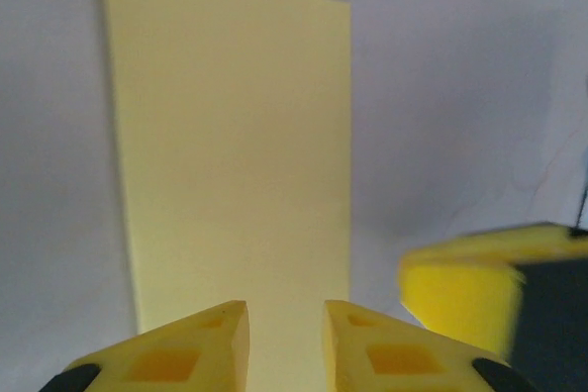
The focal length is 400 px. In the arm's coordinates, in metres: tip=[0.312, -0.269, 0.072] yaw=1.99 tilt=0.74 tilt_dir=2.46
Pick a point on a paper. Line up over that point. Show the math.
Paper: at (231, 67)
Where the gripper would land: (190, 262)
Offset right in the image ≈ 0.017 m
Offset up in the image ≈ 0.065 m
Image right, in the arm's axes = (cos(yaw), sin(yaw)) = (cos(1.99), sin(1.99)) = (-0.407, 0.913)
Image up, in the arm's axes = (-sin(yaw), cos(yaw)) = (-0.913, -0.407)
Move = offset right · image right + offset up · image up = 0.017 · (-0.407, 0.913) + 0.065 · (-0.913, -0.407) = (-0.066, -0.011) m
Target = tip + move = (0.312, -0.269) + (-0.066, -0.011) = (0.246, -0.280) m
Length of the move = √((-0.066)² + (-0.011)²) = 0.067 m
Lined up already (within 0.02 m)? 0.067 ≥ 0.02, so no
